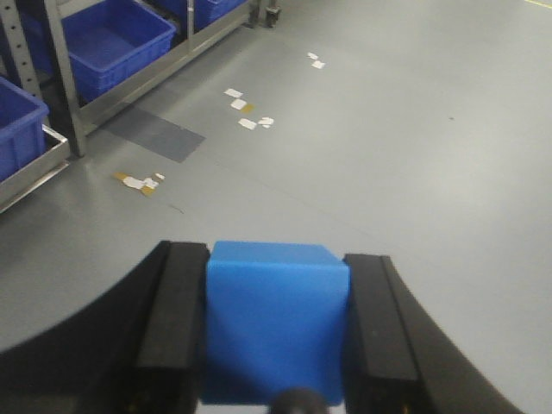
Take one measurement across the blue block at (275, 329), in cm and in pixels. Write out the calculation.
True size ≈ 4.0 cm
Edge pixels: (273, 396), (279, 244)
Size in the image = √((279 − 273)² + (396 − 244)²) = 152 px
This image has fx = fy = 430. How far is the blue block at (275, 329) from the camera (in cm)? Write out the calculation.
Depth = focal length × true size ÷ size in the image = 430 × 4.0 ÷ 152 = 11.3 cm
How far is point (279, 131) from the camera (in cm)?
168.2
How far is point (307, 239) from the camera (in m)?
1.34
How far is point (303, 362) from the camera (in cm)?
11.2
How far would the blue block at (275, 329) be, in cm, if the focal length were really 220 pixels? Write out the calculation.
Depth = focal length × true size ÷ size in the image = 220 × 4.0 ÷ 152 = 5.8 cm
